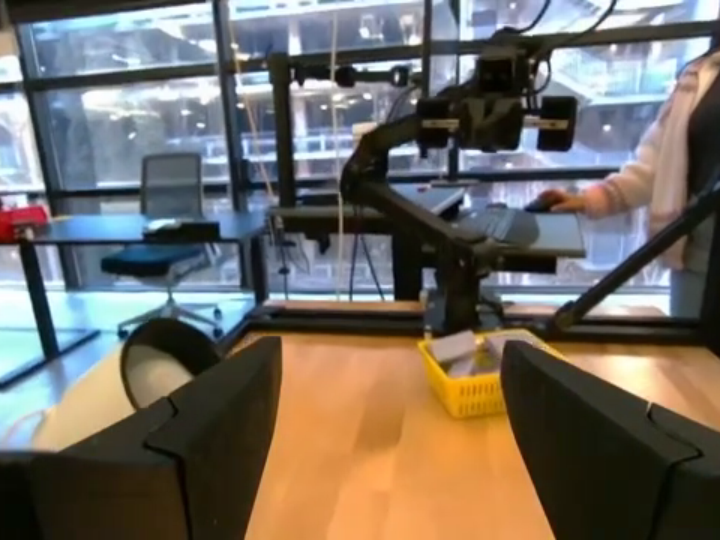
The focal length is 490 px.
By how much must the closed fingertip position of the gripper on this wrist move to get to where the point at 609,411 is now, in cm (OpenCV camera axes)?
(3.0, 0.1, -3.8)

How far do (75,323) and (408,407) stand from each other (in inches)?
136.01

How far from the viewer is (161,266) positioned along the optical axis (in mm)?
2746

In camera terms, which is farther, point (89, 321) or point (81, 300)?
point (81, 300)

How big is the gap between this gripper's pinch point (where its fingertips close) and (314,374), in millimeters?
595

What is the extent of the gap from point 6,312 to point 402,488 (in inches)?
164.29

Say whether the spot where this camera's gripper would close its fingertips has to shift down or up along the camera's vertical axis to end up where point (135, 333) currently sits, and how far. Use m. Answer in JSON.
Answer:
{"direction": "down", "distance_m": 0.029}

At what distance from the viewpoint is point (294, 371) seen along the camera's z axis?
693mm

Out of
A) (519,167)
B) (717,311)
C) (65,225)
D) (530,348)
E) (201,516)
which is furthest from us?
(519,167)

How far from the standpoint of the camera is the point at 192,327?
1.344ft

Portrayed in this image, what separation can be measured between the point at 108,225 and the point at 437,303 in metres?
2.161

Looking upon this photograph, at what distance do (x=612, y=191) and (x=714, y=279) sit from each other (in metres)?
0.840

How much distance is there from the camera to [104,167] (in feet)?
12.281

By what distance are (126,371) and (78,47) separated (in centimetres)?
409.2

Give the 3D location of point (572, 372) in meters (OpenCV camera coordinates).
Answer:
(0.038, 0.018, 0.087)

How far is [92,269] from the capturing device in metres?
3.791

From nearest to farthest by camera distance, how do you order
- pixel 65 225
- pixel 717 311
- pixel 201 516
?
pixel 201 516 < pixel 717 311 < pixel 65 225

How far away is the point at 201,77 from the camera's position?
3.532m

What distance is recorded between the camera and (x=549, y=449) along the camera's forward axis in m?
0.086

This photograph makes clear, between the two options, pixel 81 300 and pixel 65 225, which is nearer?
pixel 65 225

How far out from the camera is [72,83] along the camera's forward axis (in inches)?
141.41

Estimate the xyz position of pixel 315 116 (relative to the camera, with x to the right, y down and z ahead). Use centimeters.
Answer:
(-31.6, -108.0, 341.5)

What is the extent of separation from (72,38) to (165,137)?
38.07 inches

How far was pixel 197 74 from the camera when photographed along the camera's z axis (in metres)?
3.524

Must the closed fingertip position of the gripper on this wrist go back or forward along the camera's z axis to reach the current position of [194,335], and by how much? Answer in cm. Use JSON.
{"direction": "forward", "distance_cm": 30.4}

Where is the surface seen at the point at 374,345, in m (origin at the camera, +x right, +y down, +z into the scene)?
(0.022, 0.121, 0.774)

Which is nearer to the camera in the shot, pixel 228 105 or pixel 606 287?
pixel 606 287
